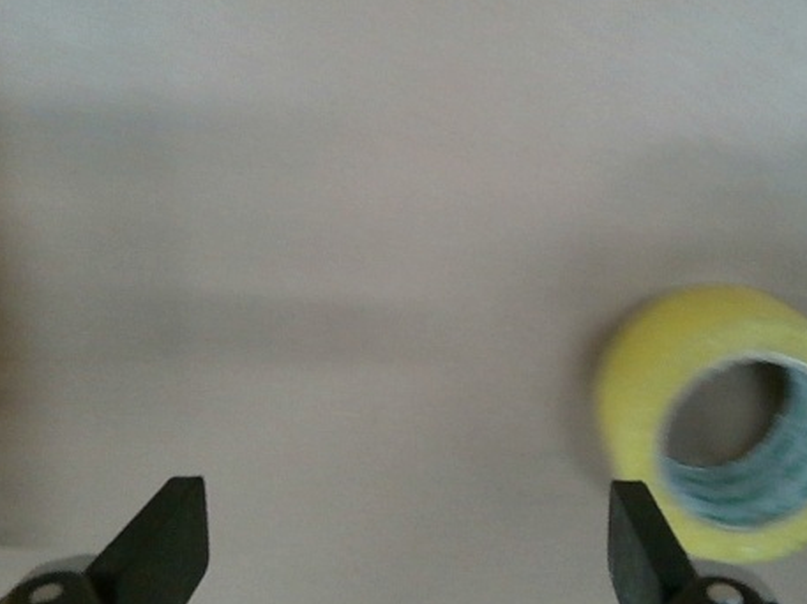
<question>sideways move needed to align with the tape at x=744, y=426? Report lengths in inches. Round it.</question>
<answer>right by 6in</answer>
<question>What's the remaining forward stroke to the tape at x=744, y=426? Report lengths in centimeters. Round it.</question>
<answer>16cm</answer>
